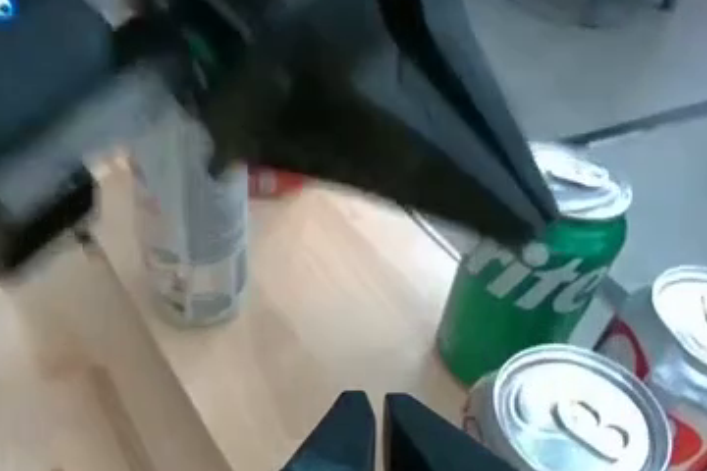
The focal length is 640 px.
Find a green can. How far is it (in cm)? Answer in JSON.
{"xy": [523, 291], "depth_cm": 28.2}
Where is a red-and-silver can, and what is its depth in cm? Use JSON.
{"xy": [702, 332], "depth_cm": 22.1}
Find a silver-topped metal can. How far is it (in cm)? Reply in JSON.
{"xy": [562, 413], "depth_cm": 19.2}
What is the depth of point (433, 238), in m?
0.435
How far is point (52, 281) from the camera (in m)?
0.438
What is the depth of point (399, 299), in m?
0.390
